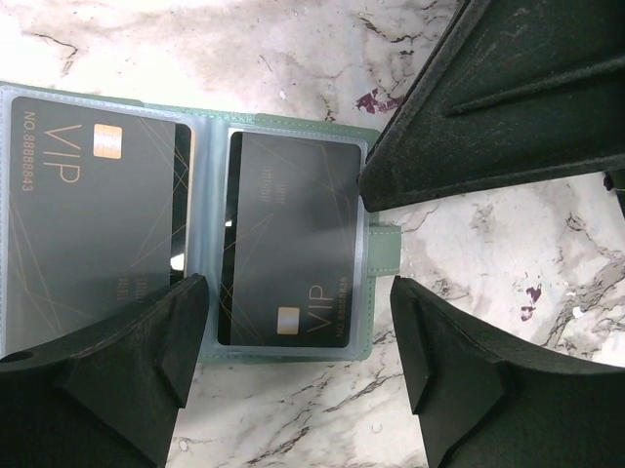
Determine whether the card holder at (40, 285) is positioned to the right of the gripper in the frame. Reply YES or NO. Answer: NO
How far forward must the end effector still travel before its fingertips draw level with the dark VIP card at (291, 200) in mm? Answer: Approx. 31 mm.
